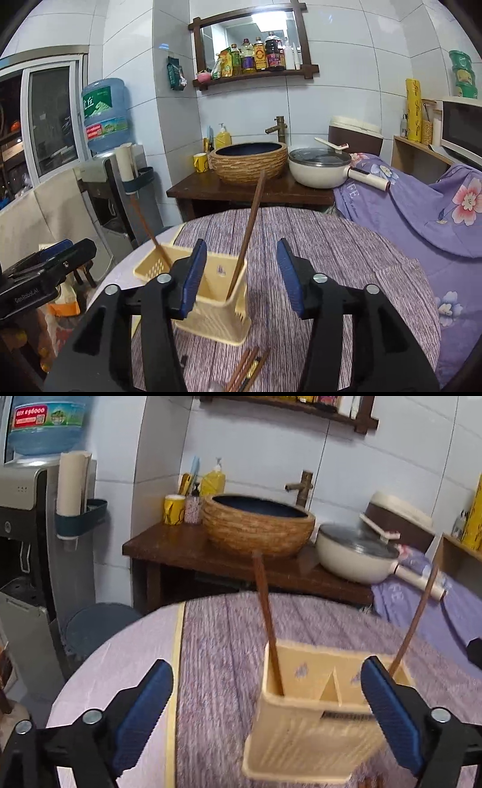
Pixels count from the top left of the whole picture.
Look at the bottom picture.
Could you estimate how far the lidded pan at (x=357, y=554) is from the camera in centimeters?
Answer:
72.7
In this picture, how far from the camera is the purple striped cloth at (x=219, y=643) in centimeters?
Answer:
46.2
From where the camera stands, is point (x=426, y=636) or point (x=395, y=477) closer?
Answer:
point (x=426, y=636)
How much is the distance from the cream plastic utensil holder at (x=313, y=714) to the purple striped cloth at (x=219, y=643) in centimeters?
Answer:
28.7
Please report the distance between the lens and the cream plastic utensil holder at (x=313, y=714). (Unit: centimeters)
Answer:
19.0
